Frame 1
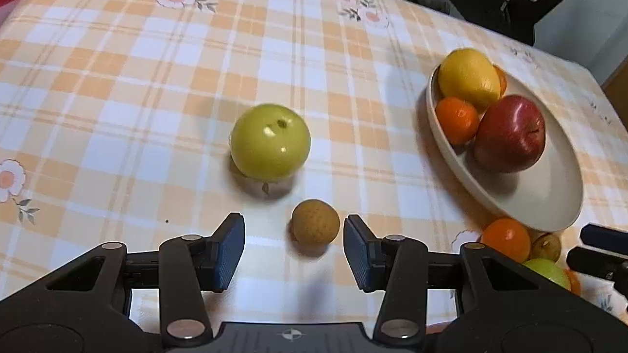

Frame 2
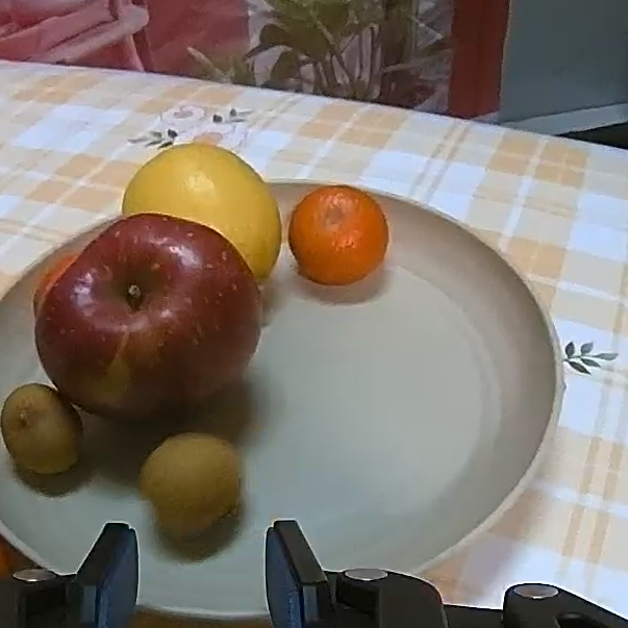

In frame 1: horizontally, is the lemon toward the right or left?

Right.

